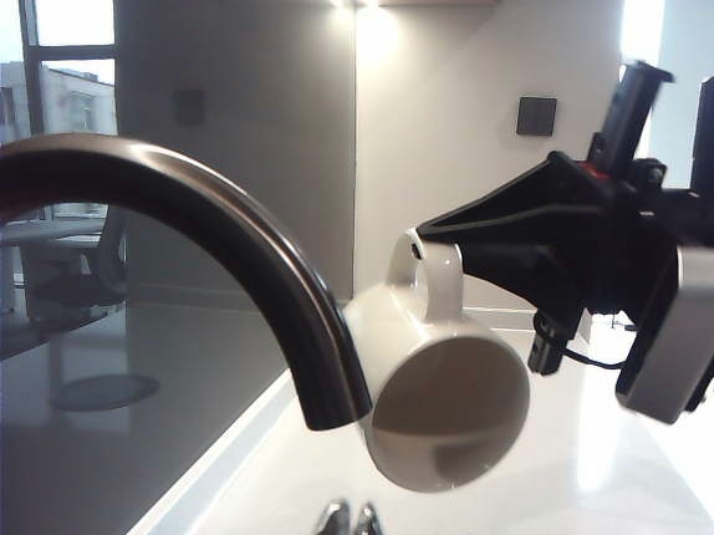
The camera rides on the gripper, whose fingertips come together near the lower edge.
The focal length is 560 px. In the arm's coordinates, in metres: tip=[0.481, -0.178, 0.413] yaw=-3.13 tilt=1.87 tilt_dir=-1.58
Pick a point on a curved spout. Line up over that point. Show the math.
Curved spout: at (147, 179)
Spot straight below the gripper: below the image
Error right in the image ≈ -0.068 m
Error up in the image ≈ 0.093 m
Image right, in the arm's axes = (cos(yaw), sin(yaw)) = (cos(-3.13), sin(-3.13)) = (-1.000, -0.012)
Image up, in the arm's axes = (-sin(yaw), cos(yaw)) = (0.012, -1.000)
Move = error right * image right + error up * image up = -0.068 * (-1.000, -0.012) + 0.093 * (0.012, -1.000) = (0.069, -0.092) m
Goal = tip + move = (0.481, -0.178) + (0.069, -0.092) = (0.550, -0.270) m
Distance to move = sqrt(0.069^2 + (-0.092)^2) = 0.115 m
Already lined up (within 0.02 m)? 0.115 >= 0.02, so no
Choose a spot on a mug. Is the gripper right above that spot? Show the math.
Mug: at (445, 382)
Spot straight below the gripper: below the image
Error right in the image ≈ 0.025 m
Error up in the image ≈ 0.209 m
Image right, in the arm's axes = (cos(yaw), sin(yaw)) = (cos(-3.13), sin(-3.13)) = (-1.000, -0.012)
Image up, in the arm's axes = (-sin(yaw), cos(yaw)) = (0.012, -1.000)
Move = error right * image right + error up * image up = 0.025 * (-1.000, -0.012) + 0.209 * (0.012, -1.000) = (-0.022, -0.209) m
Goal = tip + move = (0.481, -0.178) + (-0.022, -0.209) = (0.459, -0.387) m
Distance to move = sqrt((-0.022)^2 + (-0.209)^2) = 0.210 m
Lined up (within 0.02 m)? 0.210 >= 0.02, so no
